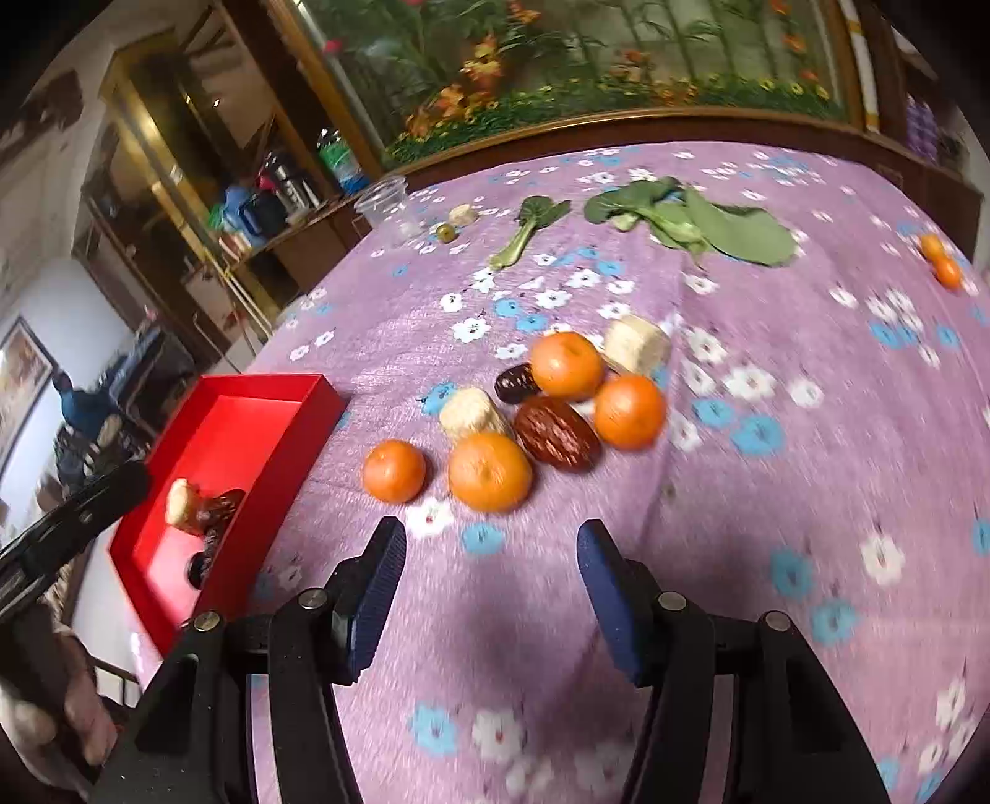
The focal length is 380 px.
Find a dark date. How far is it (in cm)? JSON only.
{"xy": [551, 431], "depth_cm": 16.6}
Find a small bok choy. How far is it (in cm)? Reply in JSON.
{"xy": [538, 210], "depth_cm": 35.7}
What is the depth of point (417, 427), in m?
0.228
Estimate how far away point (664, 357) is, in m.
0.184
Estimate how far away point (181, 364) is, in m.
2.981
